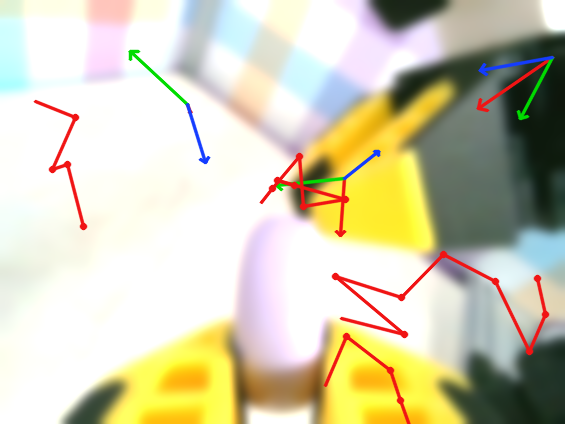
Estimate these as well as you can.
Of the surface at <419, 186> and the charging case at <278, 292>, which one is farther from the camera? the surface at <419, 186>
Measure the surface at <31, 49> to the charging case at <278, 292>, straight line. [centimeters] about 60.4 cm
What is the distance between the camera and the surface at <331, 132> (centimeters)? about 15.8 cm
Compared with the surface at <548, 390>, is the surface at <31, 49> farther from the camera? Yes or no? yes
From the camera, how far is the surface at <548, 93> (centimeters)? about 11.5 cm
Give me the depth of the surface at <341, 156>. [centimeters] about 14.5 cm
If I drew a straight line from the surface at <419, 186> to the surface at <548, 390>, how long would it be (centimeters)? about 37.3 cm
